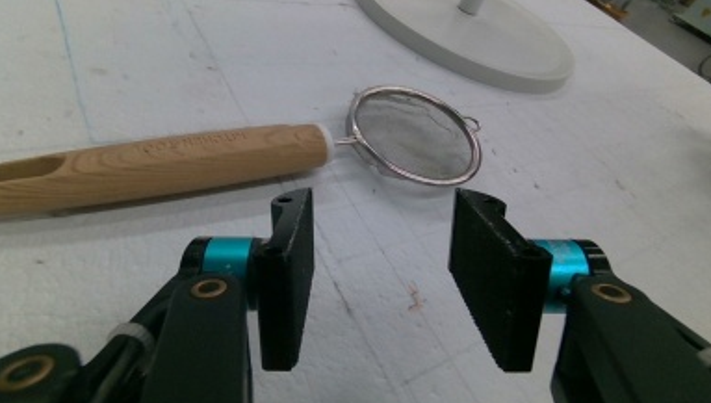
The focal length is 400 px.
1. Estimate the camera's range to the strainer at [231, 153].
0.148m.
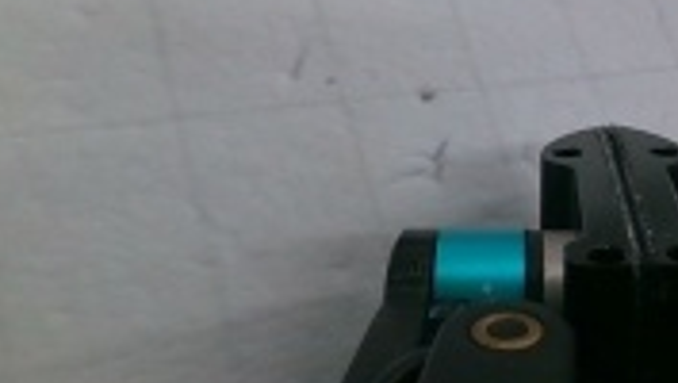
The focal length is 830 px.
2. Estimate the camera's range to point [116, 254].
0.090m.
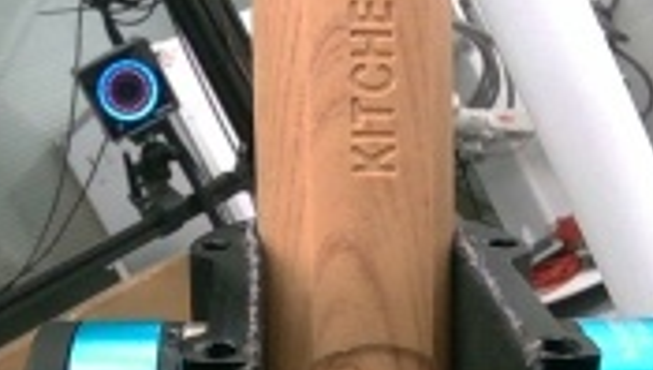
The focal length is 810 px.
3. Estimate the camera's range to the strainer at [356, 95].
0.098m.
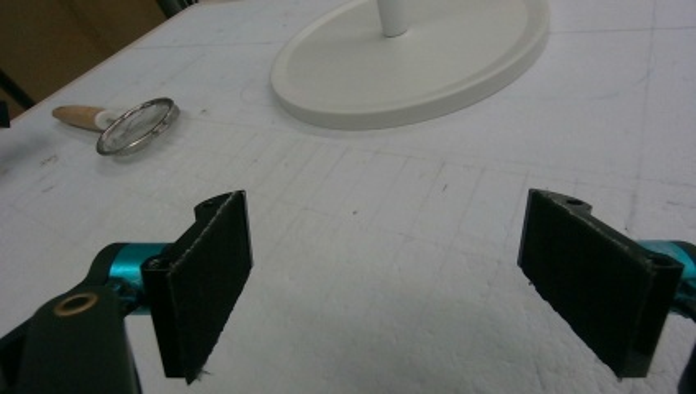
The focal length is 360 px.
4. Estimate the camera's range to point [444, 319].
0.127m.
